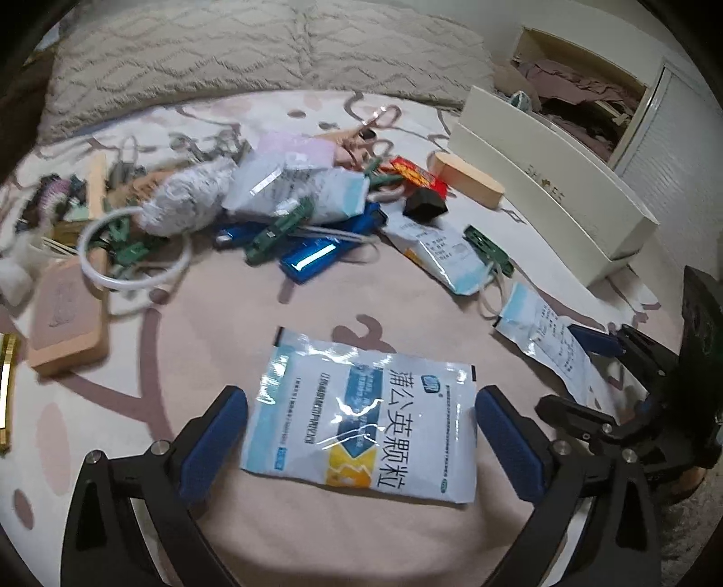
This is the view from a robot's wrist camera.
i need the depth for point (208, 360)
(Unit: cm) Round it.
12
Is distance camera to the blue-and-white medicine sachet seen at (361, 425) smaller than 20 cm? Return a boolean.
True
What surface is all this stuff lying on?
A bed with a patterned sheet
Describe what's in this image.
A wrist-camera view of black gripper jaws with blue pads around a white-and-blue sachet with Chinese text, with a pile of small items, more sachets and a white box behind it on a patterned sheet.
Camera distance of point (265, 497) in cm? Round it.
9
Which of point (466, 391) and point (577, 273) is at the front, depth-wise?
point (466, 391)
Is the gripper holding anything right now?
It doesn't look like it has a grip yet; the jaws are open on either side of a white-and-blue sachet.
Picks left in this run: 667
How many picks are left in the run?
There are 667 picks left.
